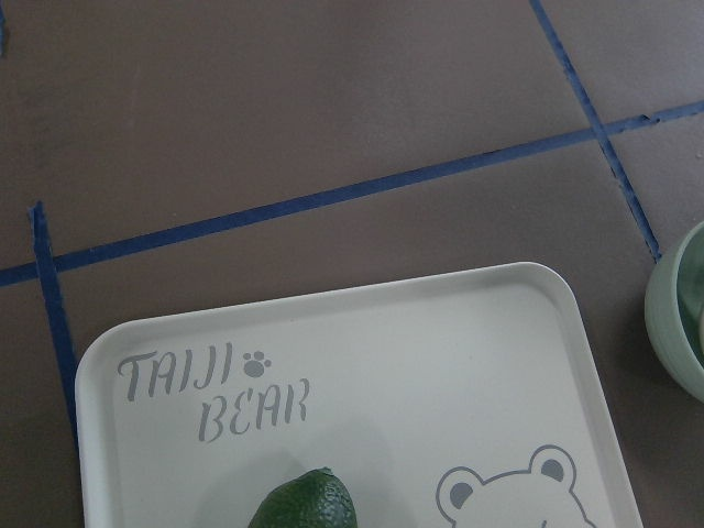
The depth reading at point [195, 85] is 34.3 centimetres.
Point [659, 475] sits 33.0 centimetres from the camera.
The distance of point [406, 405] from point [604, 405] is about 12.8 centimetres.
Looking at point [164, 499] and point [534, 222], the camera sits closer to point [164, 499].
